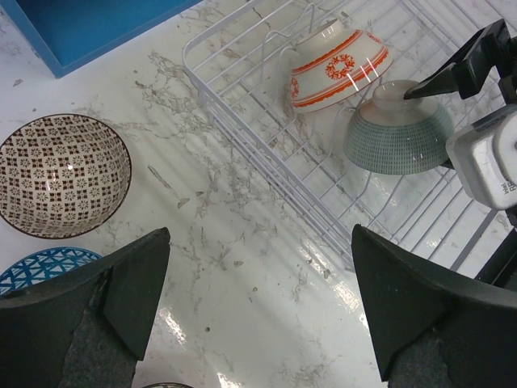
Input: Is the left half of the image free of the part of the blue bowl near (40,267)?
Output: No.
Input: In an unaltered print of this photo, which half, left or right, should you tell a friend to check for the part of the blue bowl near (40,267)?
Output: Left.
